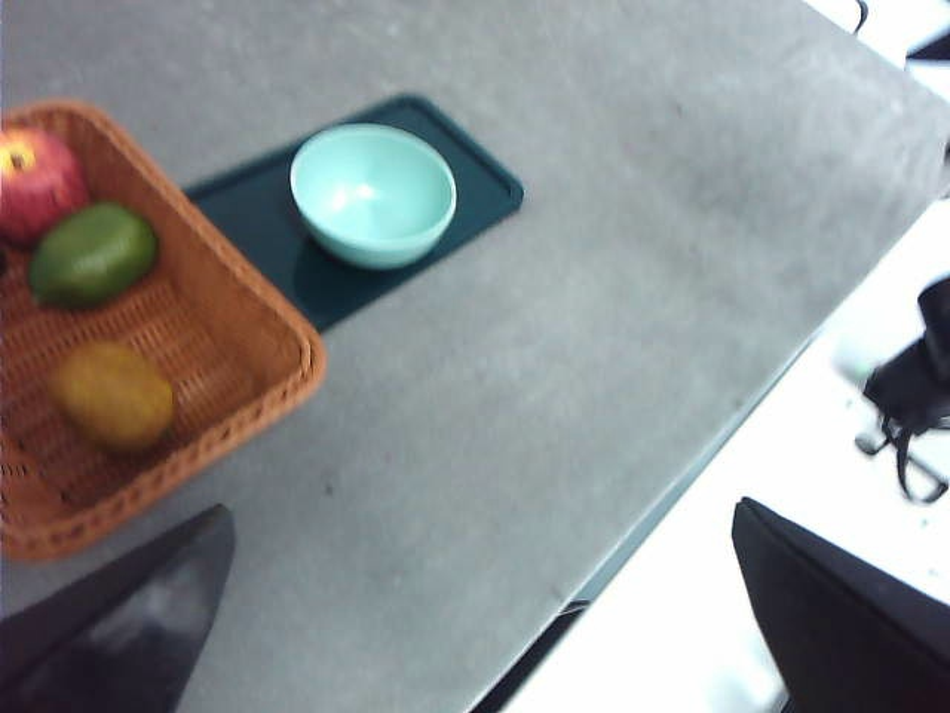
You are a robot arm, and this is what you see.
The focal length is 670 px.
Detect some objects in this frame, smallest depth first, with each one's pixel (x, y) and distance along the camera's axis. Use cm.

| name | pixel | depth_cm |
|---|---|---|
| green avocado | [98, 251] | 41.8 |
| orange woven basket | [238, 357] | 45.0 |
| dark teal tray | [251, 204] | 53.4 |
| mint green bowl | [379, 196] | 55.5 |

